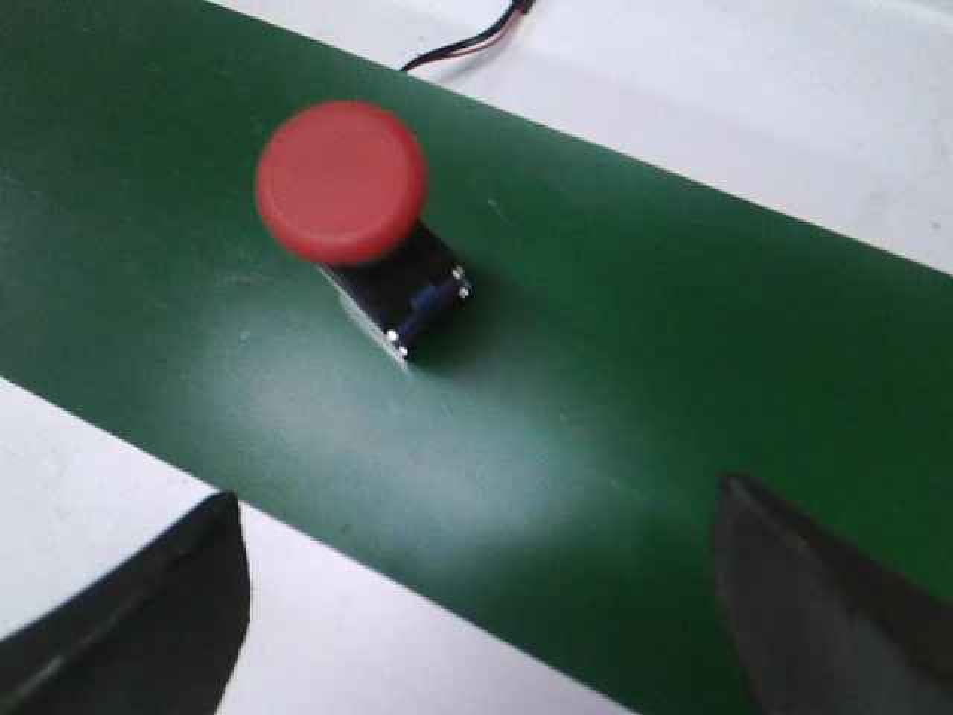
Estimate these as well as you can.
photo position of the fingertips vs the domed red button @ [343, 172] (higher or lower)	lower
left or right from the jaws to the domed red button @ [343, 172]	left
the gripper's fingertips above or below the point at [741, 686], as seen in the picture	above
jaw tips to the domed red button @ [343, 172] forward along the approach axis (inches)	2
